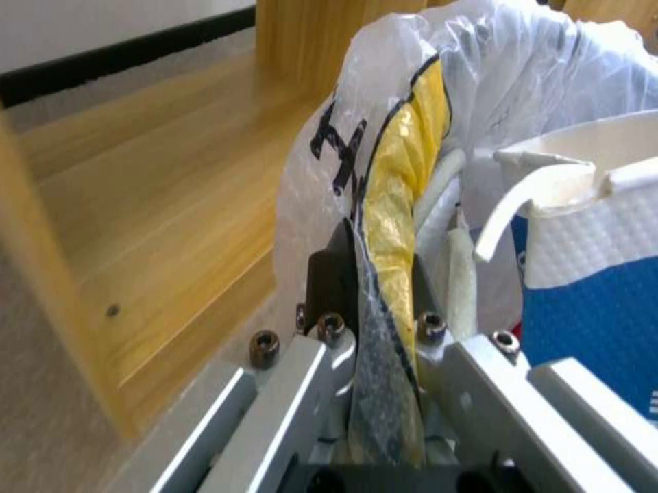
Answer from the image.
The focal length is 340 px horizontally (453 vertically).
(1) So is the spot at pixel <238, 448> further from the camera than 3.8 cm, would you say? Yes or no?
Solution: Yes.
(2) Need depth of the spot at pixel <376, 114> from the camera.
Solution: Maybe 13.6 cm.
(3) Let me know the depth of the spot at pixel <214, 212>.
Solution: 50.6 cm.
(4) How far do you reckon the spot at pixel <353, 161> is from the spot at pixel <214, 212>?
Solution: They're about 40.8 cm apart.
